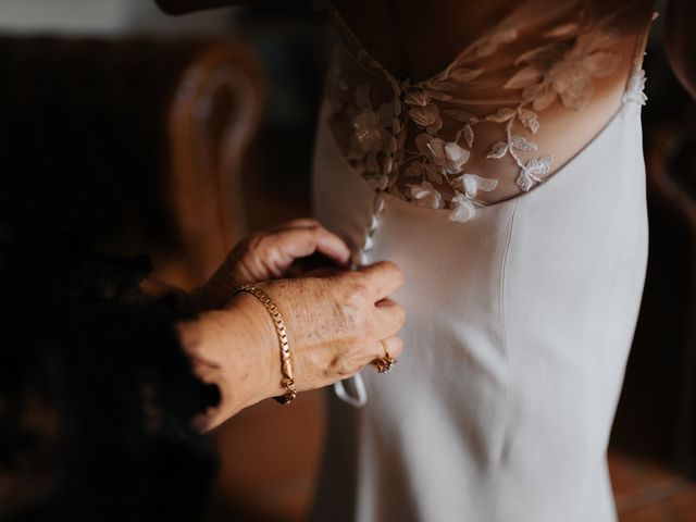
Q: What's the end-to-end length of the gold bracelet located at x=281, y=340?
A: 6.5 cm
